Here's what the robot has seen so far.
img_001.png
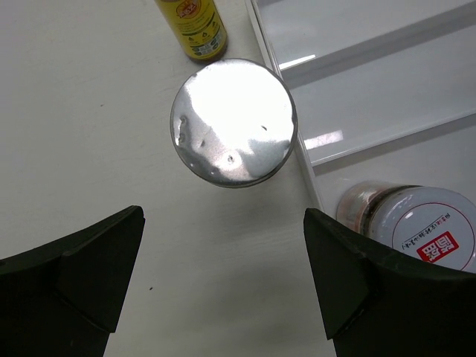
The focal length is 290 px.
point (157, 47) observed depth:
0.284 metres
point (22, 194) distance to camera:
0.305 metres
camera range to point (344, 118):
0.257 metres
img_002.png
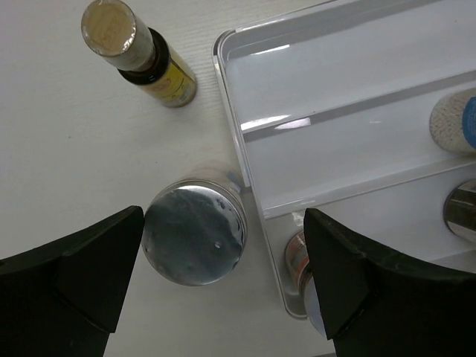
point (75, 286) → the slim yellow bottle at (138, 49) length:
0.117 metres
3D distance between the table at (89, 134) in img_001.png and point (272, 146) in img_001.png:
0.236 metres
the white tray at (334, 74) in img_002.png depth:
0.278 metres
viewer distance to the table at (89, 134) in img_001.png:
0.294 metres
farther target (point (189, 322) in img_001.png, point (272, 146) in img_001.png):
point (189, 322) in img_001.png
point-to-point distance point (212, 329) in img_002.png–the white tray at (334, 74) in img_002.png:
0.296 metres
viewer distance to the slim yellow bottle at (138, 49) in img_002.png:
0.150 metres
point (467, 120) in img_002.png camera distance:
0.237 metres
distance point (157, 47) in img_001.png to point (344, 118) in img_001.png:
0.191 metres
